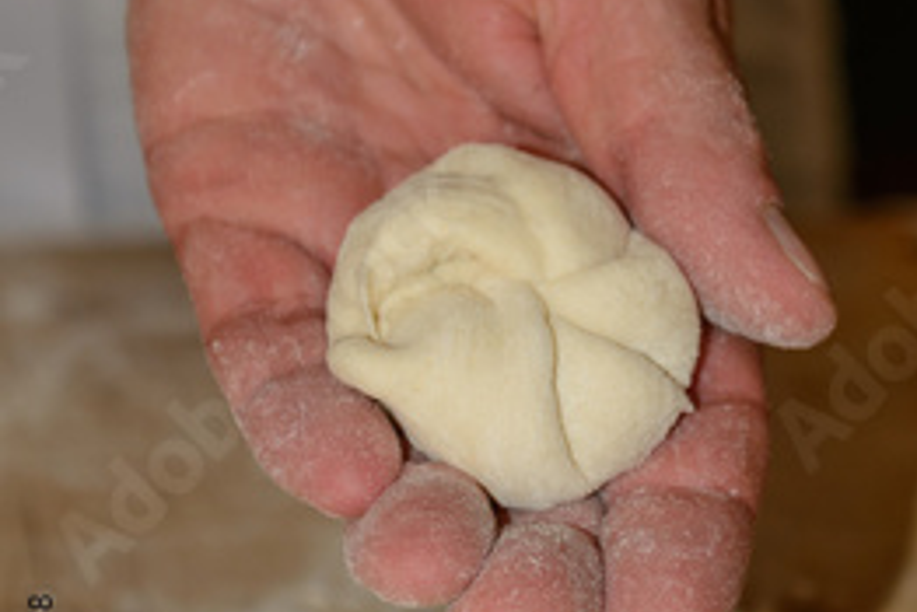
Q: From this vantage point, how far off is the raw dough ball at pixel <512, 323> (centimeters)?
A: About 52cm.
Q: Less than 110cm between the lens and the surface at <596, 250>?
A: Yes.
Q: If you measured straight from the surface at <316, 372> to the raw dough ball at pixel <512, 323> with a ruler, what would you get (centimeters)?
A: About 4cm.
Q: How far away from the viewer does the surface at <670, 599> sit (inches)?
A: About 18in.
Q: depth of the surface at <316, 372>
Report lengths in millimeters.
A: About 497mm.
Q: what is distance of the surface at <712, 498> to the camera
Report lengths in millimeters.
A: About 476mm.
